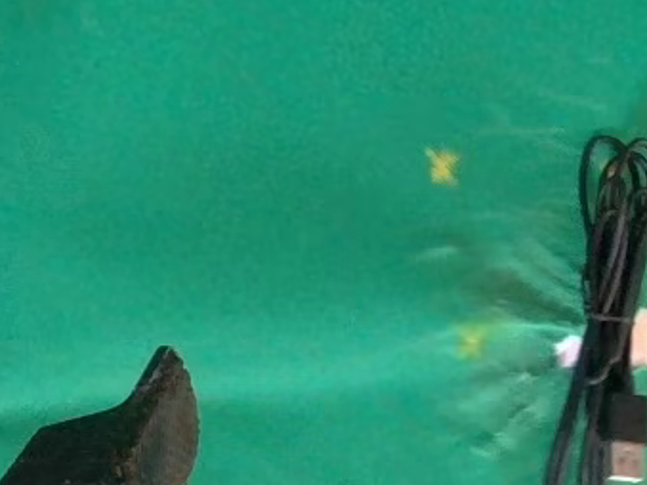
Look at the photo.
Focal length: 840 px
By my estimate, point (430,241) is 13 inches from the camera.
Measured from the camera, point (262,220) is 13 inches away.
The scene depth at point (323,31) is 13 inches.
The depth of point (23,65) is 13 inches.
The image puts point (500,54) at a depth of 13 inches.
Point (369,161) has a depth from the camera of 13 inches.
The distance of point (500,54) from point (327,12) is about 3 inches.
